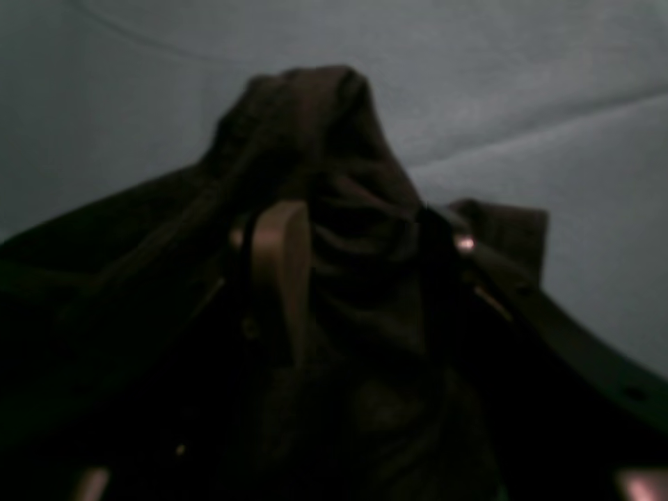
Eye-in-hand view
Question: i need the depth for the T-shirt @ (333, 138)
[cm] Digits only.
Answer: 14.4

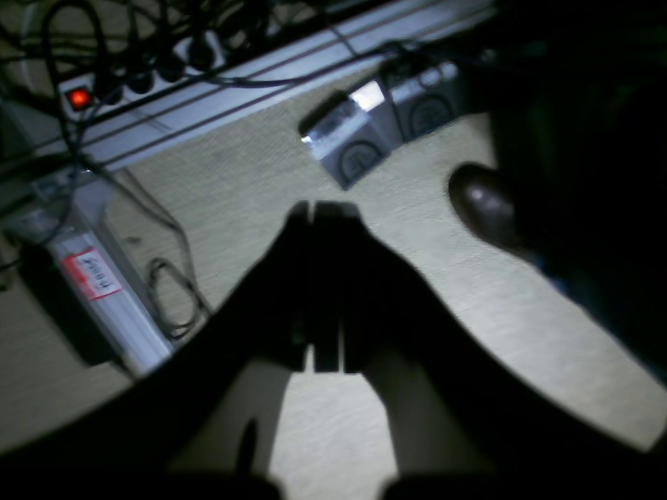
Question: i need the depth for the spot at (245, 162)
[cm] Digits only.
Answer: 62.0

